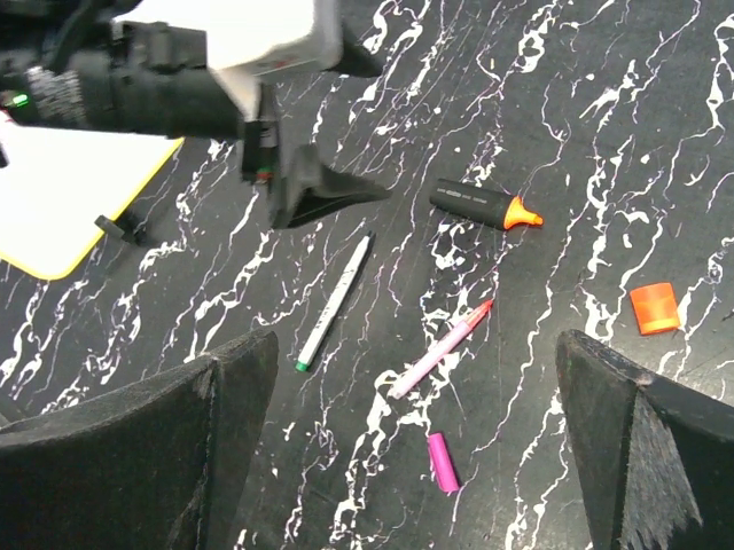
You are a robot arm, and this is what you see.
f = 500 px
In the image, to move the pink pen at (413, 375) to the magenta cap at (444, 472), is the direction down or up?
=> down
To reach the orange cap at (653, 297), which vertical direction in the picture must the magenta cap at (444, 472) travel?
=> up
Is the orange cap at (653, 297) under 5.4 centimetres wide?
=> yes
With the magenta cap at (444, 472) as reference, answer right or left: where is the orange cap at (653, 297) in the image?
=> right
